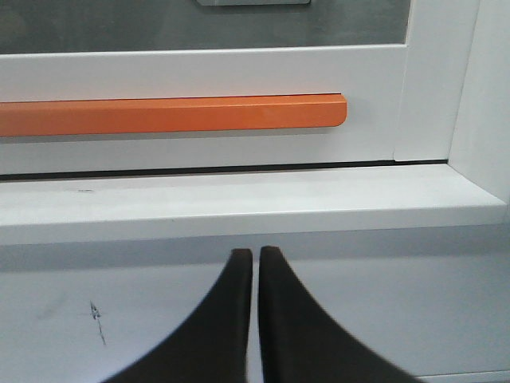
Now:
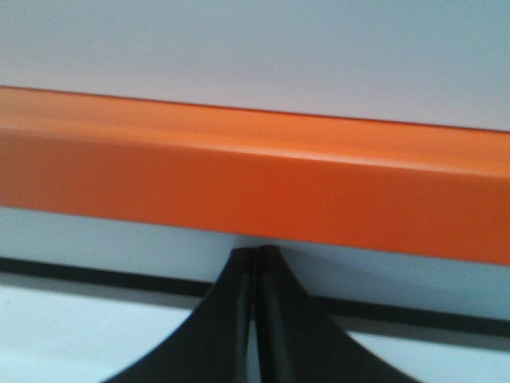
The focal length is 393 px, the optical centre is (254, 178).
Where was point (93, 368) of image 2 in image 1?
[119, 191]
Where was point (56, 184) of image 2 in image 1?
[104, 118]
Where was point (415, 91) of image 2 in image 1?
[215, 79]
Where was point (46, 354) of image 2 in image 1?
[98, 193]
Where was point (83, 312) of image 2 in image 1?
[108, 181]
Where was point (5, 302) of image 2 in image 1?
[73, 183]
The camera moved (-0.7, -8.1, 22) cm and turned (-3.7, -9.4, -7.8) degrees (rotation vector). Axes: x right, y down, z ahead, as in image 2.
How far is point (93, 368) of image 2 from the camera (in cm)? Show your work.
Same point in image 1: (119, 191)
Lens distortion: small
With the camera's turn undone = (119, 191) rotated by (3.7, 9.4, 7.8) degrees = (189, 152)
Parallax in y = 152 − 368 = -216 px
Pixels from centre = 152 − 178 = -26 px
Depth = (focal length × move down − pixels from centre × move ahead) / parallax = (393 × (-8.1) − (-26) × 22) / (-216) = (-3183.3 − (-572)) / (-216) = -2611.3 / (-216) = 12.1 cm
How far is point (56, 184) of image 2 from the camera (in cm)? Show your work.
Same point in image 1: (104, 118)
Lens distortion: small
With the camera's turn undone = (104, 118) rotated by (3.7, 9.4, 7.8) degrees = (183, 80)
Parallax in x = 183 − 56 = 127 px
Pixels from centre = 183 − 254 = -71 px
Depth = (focal length × move right − pixels from centre × move ahead) / parallax = (393 × (-0.7) − (-71) × 22) / 127 = (-275.1 − (-1562)) / 127 = 1286.9 / 127 = 10.1 cm
